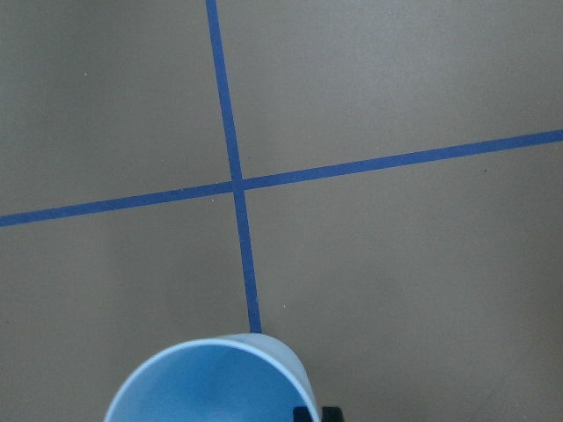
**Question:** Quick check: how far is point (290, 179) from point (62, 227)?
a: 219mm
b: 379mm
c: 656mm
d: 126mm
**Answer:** a: 219mm

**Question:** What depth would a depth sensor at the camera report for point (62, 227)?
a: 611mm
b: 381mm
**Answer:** b: 381mm

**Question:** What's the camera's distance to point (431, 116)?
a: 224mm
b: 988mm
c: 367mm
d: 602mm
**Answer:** c: 367mm

